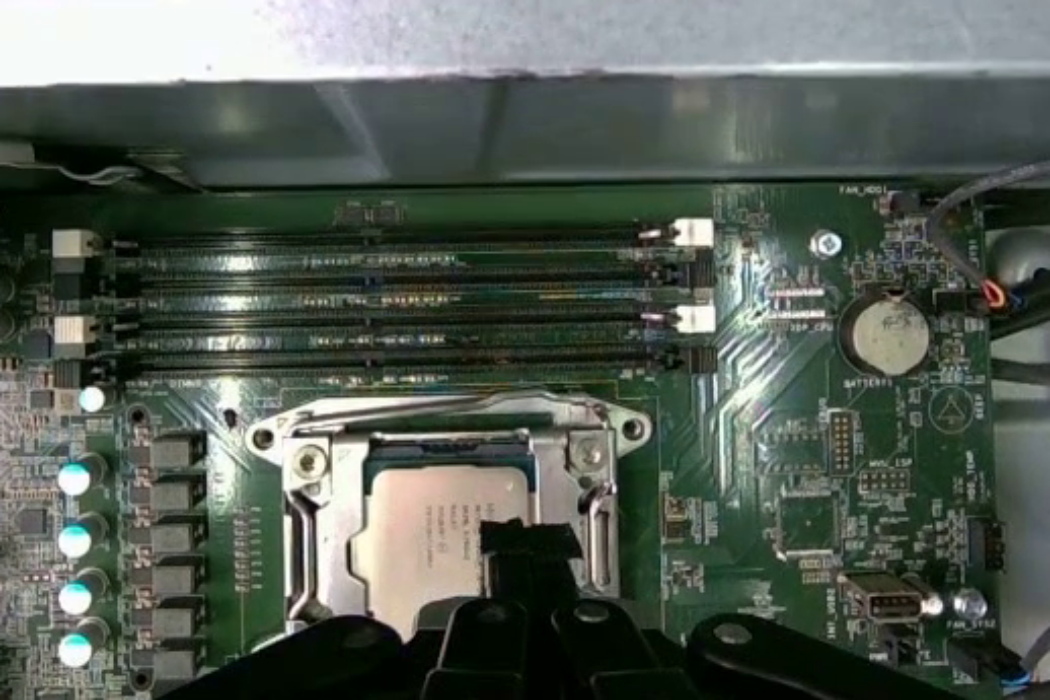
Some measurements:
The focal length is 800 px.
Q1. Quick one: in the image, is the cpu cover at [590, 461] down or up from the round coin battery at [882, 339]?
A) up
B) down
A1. B) down

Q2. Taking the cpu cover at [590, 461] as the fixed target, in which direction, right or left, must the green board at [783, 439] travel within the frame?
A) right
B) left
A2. B) left

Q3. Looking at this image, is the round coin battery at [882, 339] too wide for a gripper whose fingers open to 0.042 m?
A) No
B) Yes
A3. A) No

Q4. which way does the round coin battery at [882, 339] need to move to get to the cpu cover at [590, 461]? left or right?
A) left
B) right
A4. A) left

